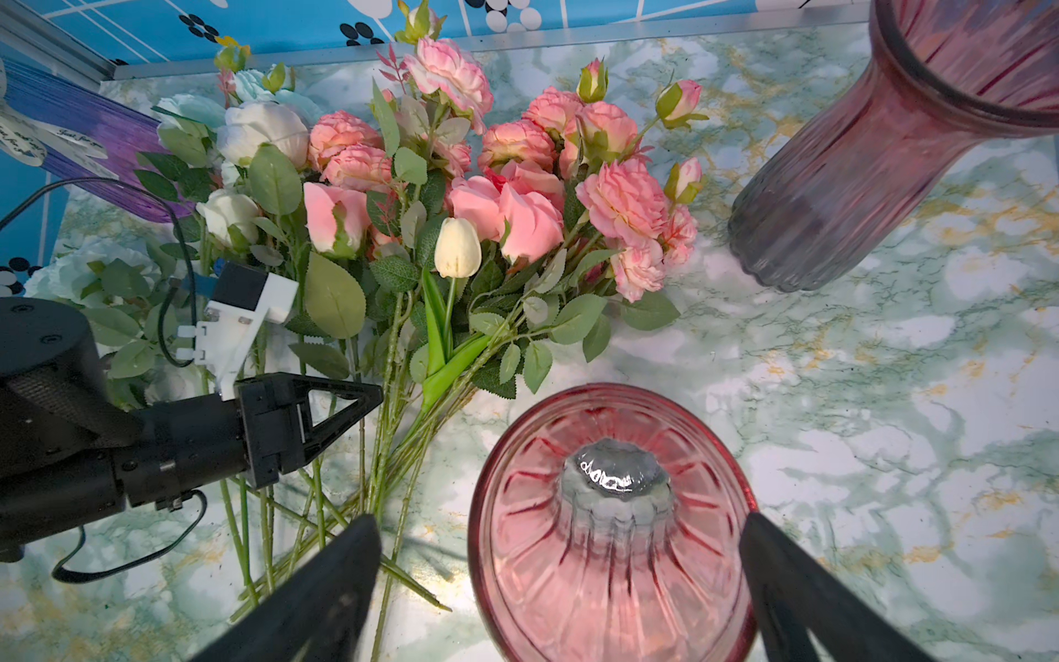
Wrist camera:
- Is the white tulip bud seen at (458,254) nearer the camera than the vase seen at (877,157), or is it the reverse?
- the vase
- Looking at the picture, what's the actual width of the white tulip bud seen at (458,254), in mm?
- ~34 mm
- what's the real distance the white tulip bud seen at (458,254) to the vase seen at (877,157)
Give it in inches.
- ~10.0 in
